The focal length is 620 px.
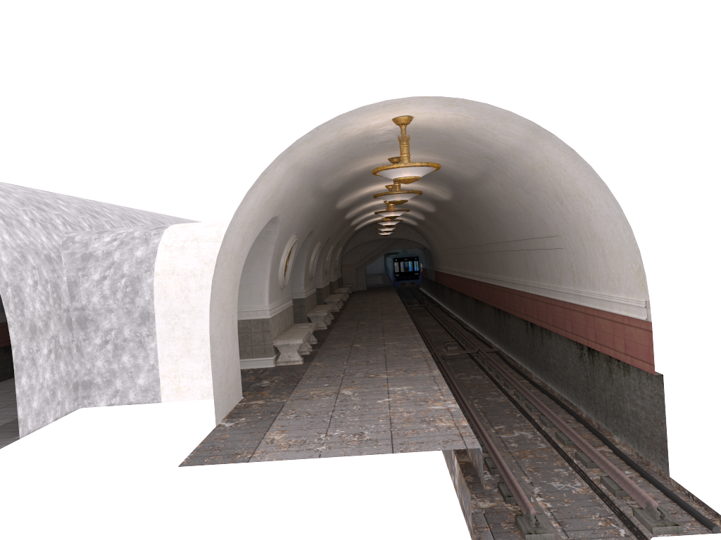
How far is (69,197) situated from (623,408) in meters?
11.3

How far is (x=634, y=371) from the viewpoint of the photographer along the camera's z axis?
8769mm

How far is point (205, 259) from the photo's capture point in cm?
983

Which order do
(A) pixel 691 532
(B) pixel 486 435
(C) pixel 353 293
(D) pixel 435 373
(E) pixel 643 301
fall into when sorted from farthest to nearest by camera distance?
1. (C) pixel 353 293
2. (D) pixel 435 373
3. (B) pixel 486 435
4. (E) pixel 643 301
5. (A) pixel 691 532

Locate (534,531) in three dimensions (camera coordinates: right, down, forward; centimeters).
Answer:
(181, 273, 649)

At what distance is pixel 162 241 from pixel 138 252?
1.35 ft

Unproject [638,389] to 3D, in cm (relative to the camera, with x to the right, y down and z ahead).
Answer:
(385, 166, 866)

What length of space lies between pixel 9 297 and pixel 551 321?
9.47 meters

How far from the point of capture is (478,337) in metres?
21.3

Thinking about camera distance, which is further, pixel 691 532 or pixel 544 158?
pixel 544 158

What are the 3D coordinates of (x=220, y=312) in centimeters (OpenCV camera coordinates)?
(-192, 58, 857)

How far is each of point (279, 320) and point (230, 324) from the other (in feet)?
14.5

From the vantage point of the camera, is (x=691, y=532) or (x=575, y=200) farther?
(x=575, y=200)

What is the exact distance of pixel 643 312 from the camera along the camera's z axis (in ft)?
26.4

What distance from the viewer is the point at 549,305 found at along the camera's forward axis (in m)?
12.5

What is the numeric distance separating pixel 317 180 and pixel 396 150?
1.60m

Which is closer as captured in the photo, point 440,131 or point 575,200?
point 575,200

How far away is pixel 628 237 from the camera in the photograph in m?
8.02

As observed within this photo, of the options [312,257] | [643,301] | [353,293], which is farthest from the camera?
[353,293]

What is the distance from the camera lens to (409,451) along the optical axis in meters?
6.43

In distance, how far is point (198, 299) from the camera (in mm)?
9669

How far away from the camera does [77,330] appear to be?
9715 mm

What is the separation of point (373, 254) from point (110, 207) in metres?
24.6
